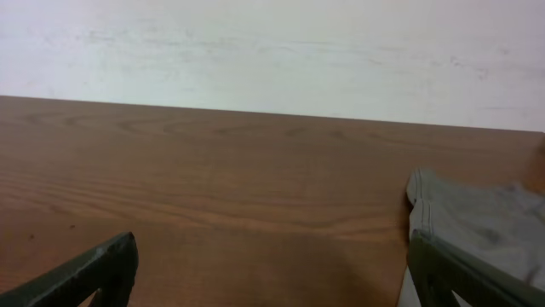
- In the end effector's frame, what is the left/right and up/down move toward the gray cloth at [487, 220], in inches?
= 10.8 to the right; 5.9 down
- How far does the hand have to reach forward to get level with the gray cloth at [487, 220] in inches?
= 8.2
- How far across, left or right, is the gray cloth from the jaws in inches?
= 10.8 to the right
